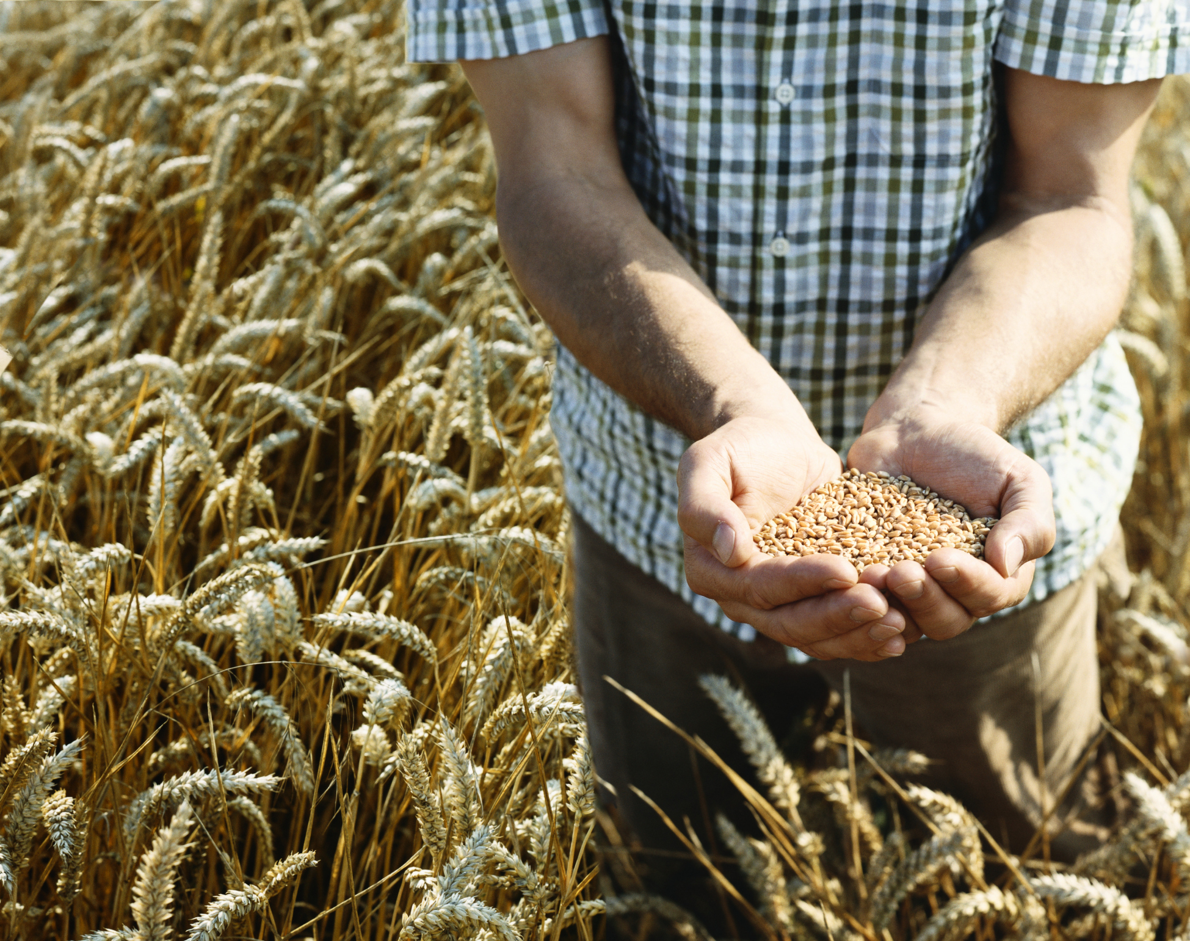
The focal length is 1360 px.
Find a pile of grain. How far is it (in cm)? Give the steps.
Location: (872, 523)
Opposite edges: (761, 527), (994, 520)
Apparent size = √((994 − 761)² + (527 − 520)²) = 233 px
Physical size ≈ 12.9 cm
Distance = focal length × physical size / apparent size = 1360 × 12.9 / 233 = 75.3 cm
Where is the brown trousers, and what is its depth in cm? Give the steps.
Location: (888, 707)
Opposite edges: (583, 683), (1097, 731)
Apparent size = √((1097 − 583)² + (731 − 683)²) = 516 px
Physical size ≈ 37.1 cm
Distance = focal length × physical size / apparent size = 1360 × 37.1 / 516 = 97.8 cm
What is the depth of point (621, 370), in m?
0.79
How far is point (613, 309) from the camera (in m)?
0.79
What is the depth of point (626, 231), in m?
0.81
